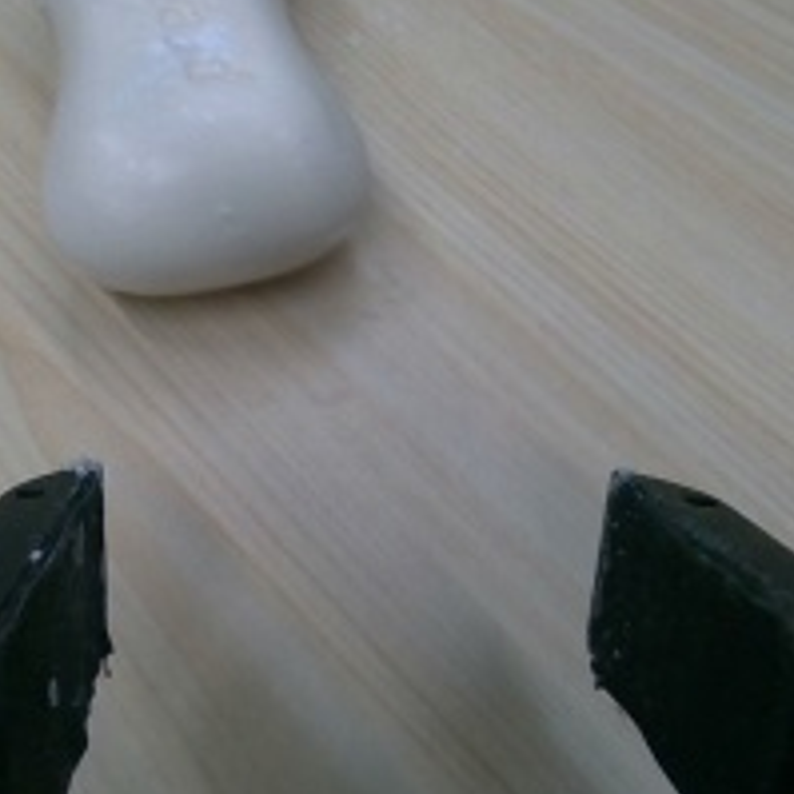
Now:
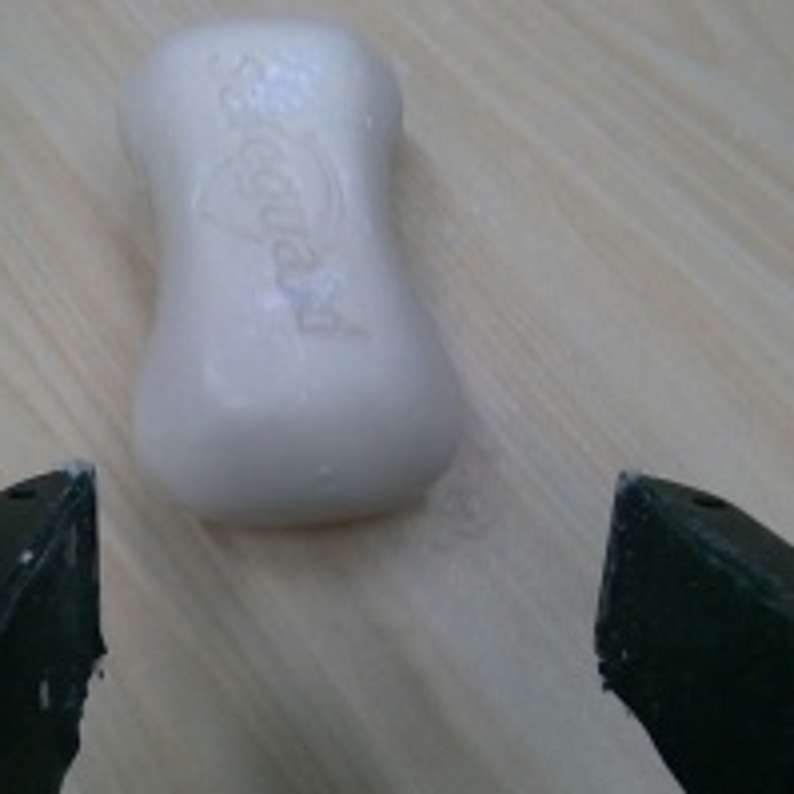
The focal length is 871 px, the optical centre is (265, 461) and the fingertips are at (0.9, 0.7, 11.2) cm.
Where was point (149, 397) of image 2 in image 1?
[52, 175]
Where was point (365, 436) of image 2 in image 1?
[261, 171]
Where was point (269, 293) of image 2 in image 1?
[156, 50]
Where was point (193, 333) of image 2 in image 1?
[85, 97]
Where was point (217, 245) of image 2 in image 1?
[104, 17]
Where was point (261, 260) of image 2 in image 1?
[147, 23]
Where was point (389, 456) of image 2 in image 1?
[287, 187]
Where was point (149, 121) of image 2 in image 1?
out of view
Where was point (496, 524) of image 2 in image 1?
[423, 288]
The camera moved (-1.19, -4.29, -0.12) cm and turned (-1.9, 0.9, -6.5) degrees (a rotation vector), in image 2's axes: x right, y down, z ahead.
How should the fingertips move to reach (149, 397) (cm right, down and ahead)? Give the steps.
Match in image 1: (52, 175)
Lens distortion: small
Without the rotation = (52, 175) rotated by (1.9, -0.9, 6.5) degrees = (71, 118)
Disparity in y = 118 - 397 = -279 px
Pixels from centre = 118 - 461 = -343 px
Depth = (focal length * move down - pixels from centre * move ahead) / disparity = (871 * (-4.29) - (-343) * (-0.12)) / (-279) = (-3736.59 - 41.16) / (-279) = -3777.75 / (-279) = 13.5 cm
Right of the camera = (x - centre x) * depth / focal length = (149 - 265) * 13.5 / 871 = -1.8 cm
Down from the camera = (y - centre y) * depth / focal length = (397 - 461) * 13.5 / 871 = -1.0 cm
From the fingertips = (right, down, depth) - fingertips = (-1.8, -1.0, 13.5) - (0.9, 0.7, 11.2) = (-2.7, -1.7, 2.3) cm
Between the fingers? no
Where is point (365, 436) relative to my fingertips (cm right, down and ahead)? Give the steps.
Match in image 1: (261, 171)
Lens distortion: small
Without the rotation = (261, 171) rotated by (1.9, -0.9, 6.5) degrees = (282, 139)
Disparity in y = 139 - 436 = -297 px
Pixels from centre = 139 - 461 = -322 px
Depth = (focal length * move down - pixels from centre * move ahead) / disparity = (871 * (-4.29) - (-322) * (-0.12)) / (-297) = (-3736.59 - 38.64) / (-297) = -3775.23 / (-297) = 12.7 cm
Right of the camera = (x - centre x) * depth / focal length = (365 - 265) * 12.7 / 871 = 1.5 cm
Down from the camera = (y - centre y) * depth / focal length = (436 - 461) * 12.7 / 871 = -0.4 cm
From the fingertips = (right, down, depth) - fingertips = (1.5, -0.4, 12.7) - (0.9, 0.7, 11.2) = (0.6, -1.1, 1.5) cm
Between the fingers? no
